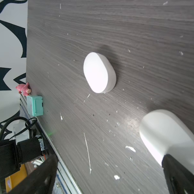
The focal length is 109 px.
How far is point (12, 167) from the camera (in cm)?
28.5
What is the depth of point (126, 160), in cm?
16.3
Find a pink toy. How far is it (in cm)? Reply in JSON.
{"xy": [23, 88], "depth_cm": 42.5}
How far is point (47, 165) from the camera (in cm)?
8.0
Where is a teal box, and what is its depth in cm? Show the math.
Location: (35, 105)
Endpoints: (34, 95), (35, 116)
Apparent span = sqrt((35 - 34)^2 + (116 - 95)^2) = 21 px
Physical span: about 6.4 cm
Depth = focal length * physical span / apparent span = 109 * 6.4 / 21 = 33.2 cm
